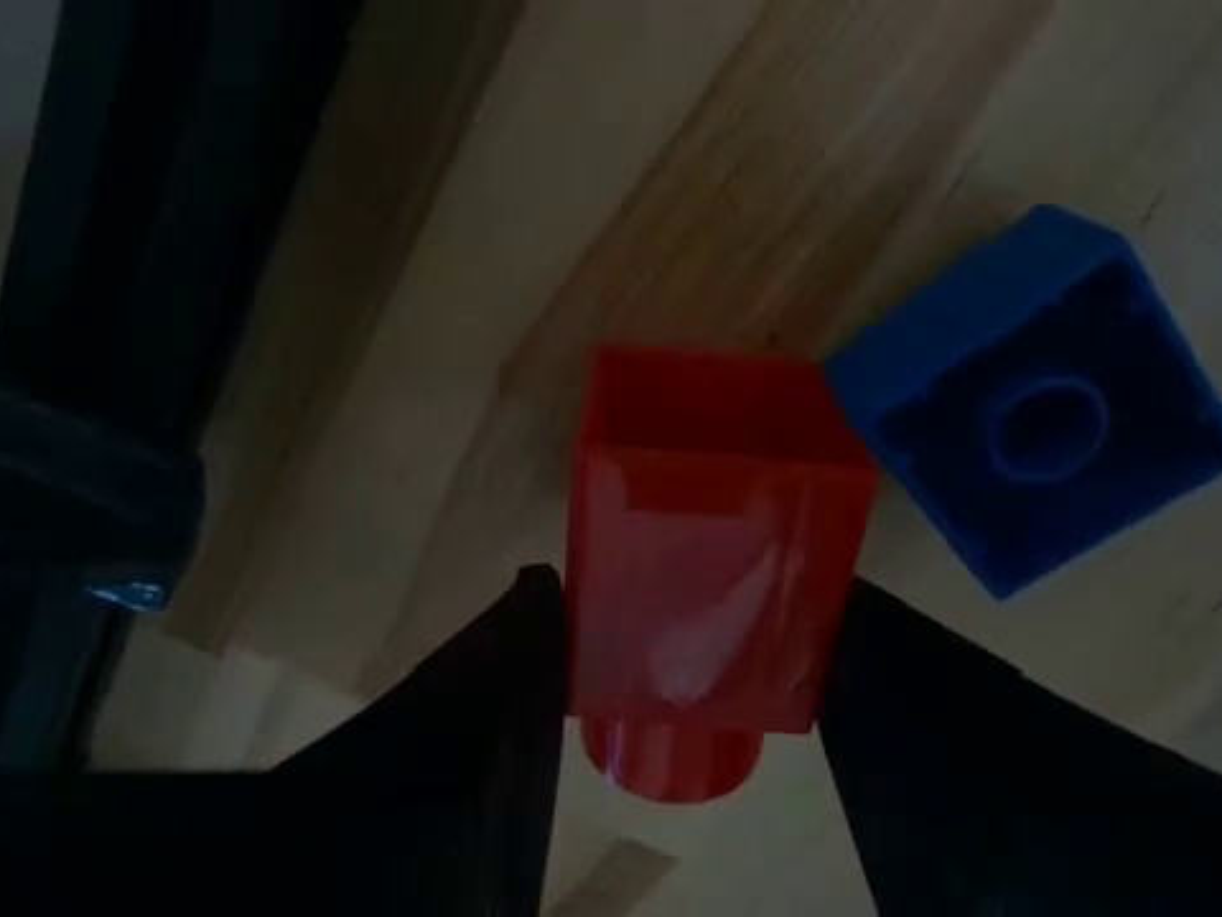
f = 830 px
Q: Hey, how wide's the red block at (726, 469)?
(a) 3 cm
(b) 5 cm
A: a
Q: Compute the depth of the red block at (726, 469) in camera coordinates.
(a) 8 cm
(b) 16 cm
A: a
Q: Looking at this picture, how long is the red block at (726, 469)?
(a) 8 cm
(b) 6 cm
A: b
